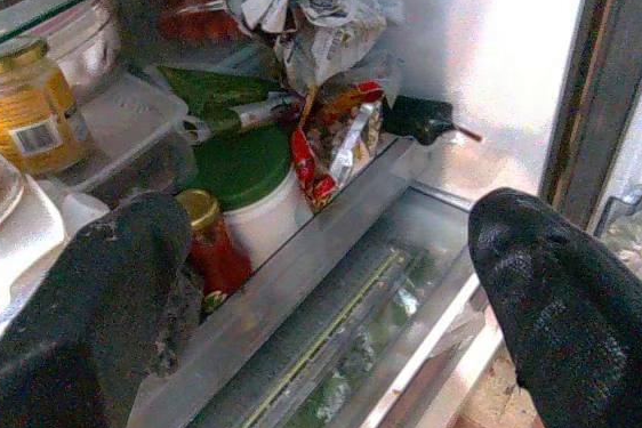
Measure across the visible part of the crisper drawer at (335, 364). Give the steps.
Physical size ≈ 13.5 cm
Opposite edges: (286, 319), (386, 411)
Size in pixels = √((386 - 286)² + (411 - 319)²) = 136 px
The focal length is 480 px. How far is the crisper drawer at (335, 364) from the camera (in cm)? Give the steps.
Depth = focal length · physical size / size in pixels = 480 · 13.5 / 136 = 47.6 cm
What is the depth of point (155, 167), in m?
0.373
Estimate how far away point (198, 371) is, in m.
0.418
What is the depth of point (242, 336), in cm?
44.7
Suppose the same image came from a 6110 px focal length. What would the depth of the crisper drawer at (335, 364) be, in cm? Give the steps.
Depth = focal length · physical size / size in pixels = 6110 · 13.5 / 136 = 606.5 cm
